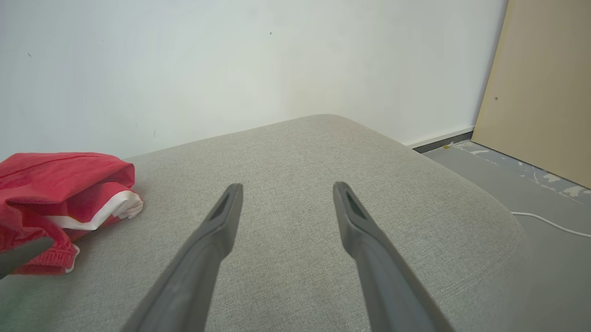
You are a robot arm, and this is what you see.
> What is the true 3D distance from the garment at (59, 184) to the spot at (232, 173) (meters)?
Approx. 0.194 meters.
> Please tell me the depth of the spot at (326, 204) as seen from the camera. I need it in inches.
Approx. 11.2 inches.
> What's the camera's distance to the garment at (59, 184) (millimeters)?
Approx. 225 millimeters.
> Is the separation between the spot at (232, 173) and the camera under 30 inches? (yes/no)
Yes.
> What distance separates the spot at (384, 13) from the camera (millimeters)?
Approx. 668 millimeters.
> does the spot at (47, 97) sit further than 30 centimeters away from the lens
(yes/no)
Yes.
